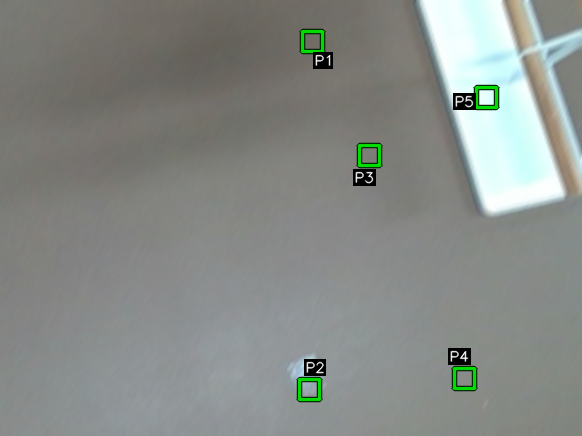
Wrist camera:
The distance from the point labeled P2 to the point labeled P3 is 22.3 cm.
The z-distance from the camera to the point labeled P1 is 59.2 cm.
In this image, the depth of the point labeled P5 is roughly 60.9 cm.
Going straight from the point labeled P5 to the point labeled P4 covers 26.7 cm.
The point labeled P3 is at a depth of 58.8 cm.
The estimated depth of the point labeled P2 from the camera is 55.6 cm.
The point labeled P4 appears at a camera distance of 57.8 cm.
